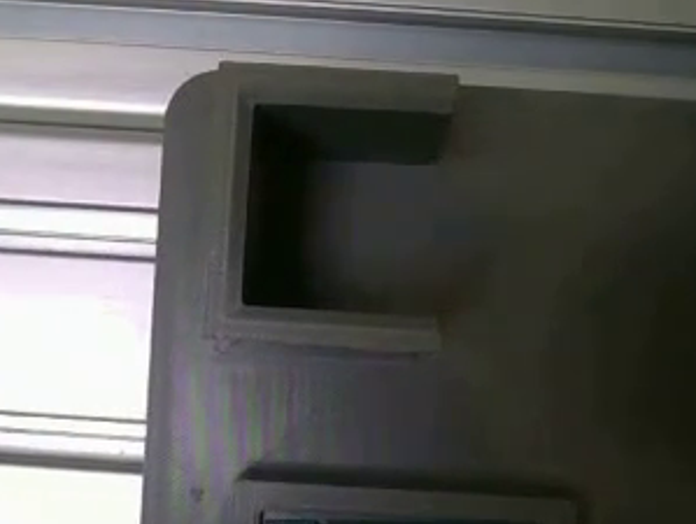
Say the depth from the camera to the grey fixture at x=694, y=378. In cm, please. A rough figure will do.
Looks like 16 cm.

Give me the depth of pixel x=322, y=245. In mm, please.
About 165 mm from the camera.

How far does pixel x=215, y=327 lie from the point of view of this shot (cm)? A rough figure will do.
It's 13 cm away.

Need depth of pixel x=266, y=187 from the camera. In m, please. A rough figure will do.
It's roughly 0.15 m from the lens.

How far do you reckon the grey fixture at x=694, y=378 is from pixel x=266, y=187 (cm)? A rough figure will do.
Looks like 8 cm.

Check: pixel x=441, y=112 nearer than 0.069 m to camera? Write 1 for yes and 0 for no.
0

